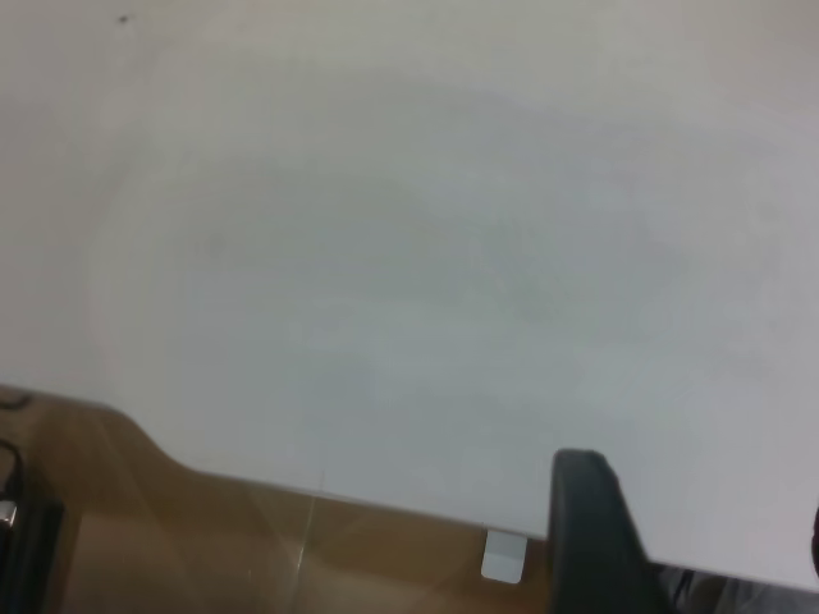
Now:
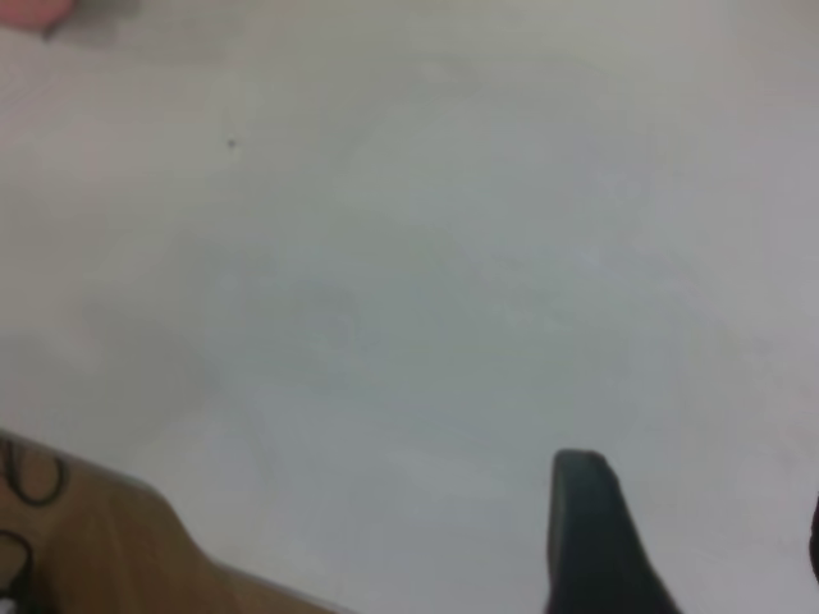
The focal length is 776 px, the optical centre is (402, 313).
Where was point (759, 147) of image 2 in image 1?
out of view
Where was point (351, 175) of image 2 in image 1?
[259, 36]
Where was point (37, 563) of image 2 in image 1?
[27, 462]
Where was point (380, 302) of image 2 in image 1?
[314, 177]
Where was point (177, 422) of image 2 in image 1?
[121, 336]
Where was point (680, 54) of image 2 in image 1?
out of view
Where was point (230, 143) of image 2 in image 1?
[118, 16]
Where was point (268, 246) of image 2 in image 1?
[181, 130]
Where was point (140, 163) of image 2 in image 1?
[21, 54]
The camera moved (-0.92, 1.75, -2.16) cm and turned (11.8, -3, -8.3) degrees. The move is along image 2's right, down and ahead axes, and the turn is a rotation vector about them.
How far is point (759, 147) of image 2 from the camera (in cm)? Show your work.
Match in image 1: out of view, so can't triangulate
Estimated depth ≈ 56.7 cm
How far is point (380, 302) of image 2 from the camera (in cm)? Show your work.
Match in image 1: (314, 177)
Lens distortion: small
With the camera's turn undone = (314, 177) rotated by (-11.8, 3, 8.3) degrees = (365, 330)
Disparity in y = 330 - 302 = 28 px
Pixels from centre = 330 - 313 = 17 px
Depth = (focal length * move down - pixels from centre * move ahead) / disparity = (776 * 1.75 - 17 * (-2.16)) / 28 = (1358 - (-36.72)) / 28 = 1394.72 / 28 = 49.8 cm
